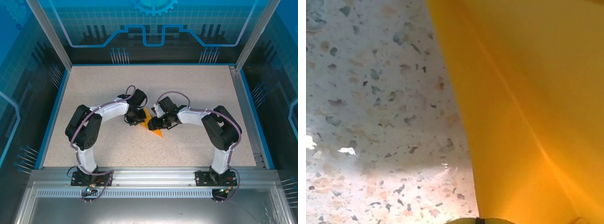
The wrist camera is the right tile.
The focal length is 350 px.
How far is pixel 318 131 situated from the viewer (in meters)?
0.097

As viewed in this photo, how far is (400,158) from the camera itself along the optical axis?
0.105m

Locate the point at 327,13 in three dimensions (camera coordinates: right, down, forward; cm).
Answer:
(-3.0, -2.3, 8.4)

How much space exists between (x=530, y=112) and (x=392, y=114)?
4.1 cm

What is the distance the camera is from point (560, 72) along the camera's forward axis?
0.096 m

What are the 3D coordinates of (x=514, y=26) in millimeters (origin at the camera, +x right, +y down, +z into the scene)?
(15, -22, 90)

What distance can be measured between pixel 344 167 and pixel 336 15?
4.3 cm

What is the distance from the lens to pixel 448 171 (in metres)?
0.110

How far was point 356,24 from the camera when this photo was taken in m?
0.086

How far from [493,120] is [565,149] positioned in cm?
2.7

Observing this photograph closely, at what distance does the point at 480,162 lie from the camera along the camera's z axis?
103 millimetres

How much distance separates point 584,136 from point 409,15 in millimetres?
62

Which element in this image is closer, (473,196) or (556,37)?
(556,37)

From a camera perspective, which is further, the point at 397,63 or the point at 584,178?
the point at 584,178

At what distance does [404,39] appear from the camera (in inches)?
3.54

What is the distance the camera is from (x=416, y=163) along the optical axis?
0.106 m

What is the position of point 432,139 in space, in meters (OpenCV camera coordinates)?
(-0.006, 0.008, 0.104)

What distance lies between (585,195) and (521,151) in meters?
0.031

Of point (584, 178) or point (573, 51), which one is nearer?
point (573, 51)

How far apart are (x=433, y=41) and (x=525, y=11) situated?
0.081 feet

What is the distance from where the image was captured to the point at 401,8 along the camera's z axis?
0.087 meters
